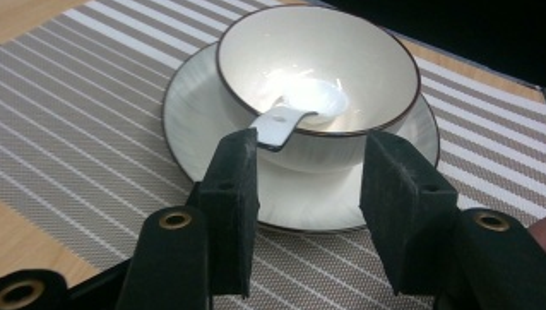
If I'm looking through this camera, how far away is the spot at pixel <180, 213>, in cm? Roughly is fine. 7 cm
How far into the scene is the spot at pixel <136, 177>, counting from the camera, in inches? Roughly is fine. 9 in
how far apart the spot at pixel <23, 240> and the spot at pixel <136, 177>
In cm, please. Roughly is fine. 7 cm
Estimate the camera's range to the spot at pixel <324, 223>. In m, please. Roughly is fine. 0.20 m
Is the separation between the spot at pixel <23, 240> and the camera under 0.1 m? no
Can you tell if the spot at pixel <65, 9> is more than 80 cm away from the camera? no
